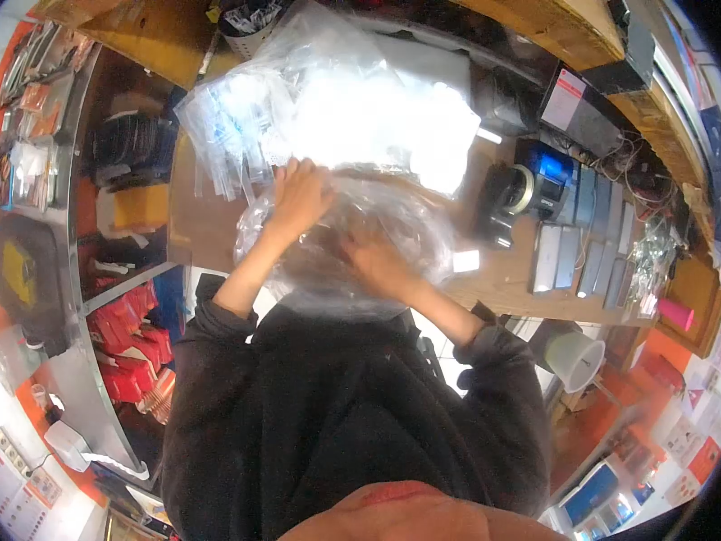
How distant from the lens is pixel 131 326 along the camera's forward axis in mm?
966

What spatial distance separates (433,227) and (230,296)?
0.317m

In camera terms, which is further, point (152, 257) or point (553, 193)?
point (152, 257)

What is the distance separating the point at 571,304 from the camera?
0.629m

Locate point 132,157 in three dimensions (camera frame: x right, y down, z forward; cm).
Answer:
(-100.5, -50.1, 84.4)

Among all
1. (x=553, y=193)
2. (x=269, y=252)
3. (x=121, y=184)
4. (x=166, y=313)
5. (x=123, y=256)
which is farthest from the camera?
(x=166, y=313)

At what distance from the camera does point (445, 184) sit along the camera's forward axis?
494 mm

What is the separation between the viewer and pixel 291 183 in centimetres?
38.0

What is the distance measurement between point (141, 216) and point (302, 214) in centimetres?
110.4

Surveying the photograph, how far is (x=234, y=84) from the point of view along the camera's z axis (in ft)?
1.192

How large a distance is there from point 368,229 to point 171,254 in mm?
408

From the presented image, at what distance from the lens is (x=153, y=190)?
93.5 cm

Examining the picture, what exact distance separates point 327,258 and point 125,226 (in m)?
1.170

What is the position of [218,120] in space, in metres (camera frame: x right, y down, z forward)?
(-0.252, -0.270, 0.398)

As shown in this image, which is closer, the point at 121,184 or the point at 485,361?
the point at 485,361

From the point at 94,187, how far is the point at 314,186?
147.5 cm

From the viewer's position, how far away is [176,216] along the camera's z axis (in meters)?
0.456

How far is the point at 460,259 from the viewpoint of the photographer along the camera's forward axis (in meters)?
0.549

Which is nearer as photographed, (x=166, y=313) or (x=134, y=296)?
(x=134, y=296)

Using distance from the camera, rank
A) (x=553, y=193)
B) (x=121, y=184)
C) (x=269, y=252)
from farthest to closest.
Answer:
(x=121, y=184) > (x=553, y=193) > (x=269, y=252)

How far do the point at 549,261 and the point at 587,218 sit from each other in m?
0.193

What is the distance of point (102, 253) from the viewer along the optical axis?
3.198ft

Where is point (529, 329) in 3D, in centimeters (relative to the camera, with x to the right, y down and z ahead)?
(113.0, 39.8, 157.6)
